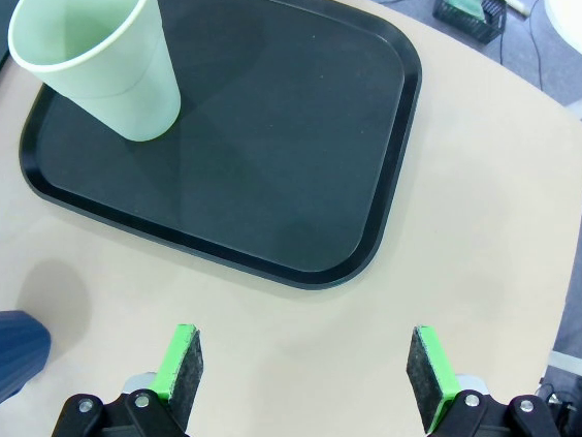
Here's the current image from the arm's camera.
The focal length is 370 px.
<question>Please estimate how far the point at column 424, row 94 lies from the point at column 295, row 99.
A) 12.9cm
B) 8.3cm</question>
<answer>A</answer>
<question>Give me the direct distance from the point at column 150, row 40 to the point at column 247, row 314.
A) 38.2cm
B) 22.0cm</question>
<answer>B</answer>
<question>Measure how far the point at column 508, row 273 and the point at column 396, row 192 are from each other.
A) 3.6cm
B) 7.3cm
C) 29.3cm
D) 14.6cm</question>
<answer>D</answer>
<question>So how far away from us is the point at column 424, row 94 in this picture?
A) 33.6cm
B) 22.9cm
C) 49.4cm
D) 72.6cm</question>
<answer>A</answer>
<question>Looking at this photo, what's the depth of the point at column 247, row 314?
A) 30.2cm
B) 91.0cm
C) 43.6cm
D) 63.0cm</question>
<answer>A</answer>
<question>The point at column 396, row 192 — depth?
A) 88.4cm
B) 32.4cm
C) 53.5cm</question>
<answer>B</answer>
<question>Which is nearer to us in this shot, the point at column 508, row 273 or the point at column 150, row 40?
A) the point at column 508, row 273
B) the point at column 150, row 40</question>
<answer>B</answer>
